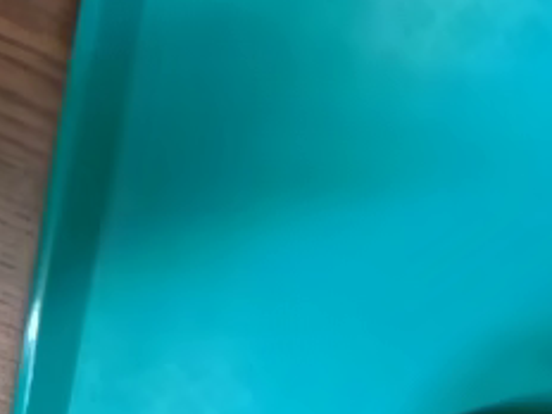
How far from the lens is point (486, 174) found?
240mm

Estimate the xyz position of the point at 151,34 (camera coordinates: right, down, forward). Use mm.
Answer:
(-35, -49, 216)

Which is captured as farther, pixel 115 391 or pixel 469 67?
pixel 115 391

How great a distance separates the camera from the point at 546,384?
10.65 inches

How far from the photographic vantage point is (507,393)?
0.271 meters

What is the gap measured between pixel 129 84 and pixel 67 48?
20 millimetres

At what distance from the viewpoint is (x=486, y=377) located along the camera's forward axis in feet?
0.877

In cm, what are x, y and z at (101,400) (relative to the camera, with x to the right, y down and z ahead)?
(-5.9, 6.5, 25.9)

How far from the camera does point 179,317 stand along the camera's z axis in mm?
250

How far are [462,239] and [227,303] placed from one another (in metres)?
0.078

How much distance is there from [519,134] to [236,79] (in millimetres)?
87

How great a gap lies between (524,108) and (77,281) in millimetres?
146

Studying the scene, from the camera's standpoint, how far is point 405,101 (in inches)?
9.03

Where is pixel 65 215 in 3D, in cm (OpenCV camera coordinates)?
(-6.1, 0.2, 22.2)

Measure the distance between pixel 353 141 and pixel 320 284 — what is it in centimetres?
4.8

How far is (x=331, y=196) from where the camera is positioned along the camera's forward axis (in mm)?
239

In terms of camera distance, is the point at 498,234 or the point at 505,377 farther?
the point at 505,377

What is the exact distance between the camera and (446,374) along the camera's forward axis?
266 mm

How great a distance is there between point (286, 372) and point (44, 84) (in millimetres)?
122

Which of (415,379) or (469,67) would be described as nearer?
(469,67)

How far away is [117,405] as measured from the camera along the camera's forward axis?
26.0cm

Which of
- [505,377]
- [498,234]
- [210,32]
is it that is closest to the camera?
[210,32]

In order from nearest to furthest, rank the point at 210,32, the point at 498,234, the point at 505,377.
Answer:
the point at 210,32
the point at 498,234
the point at 505,377
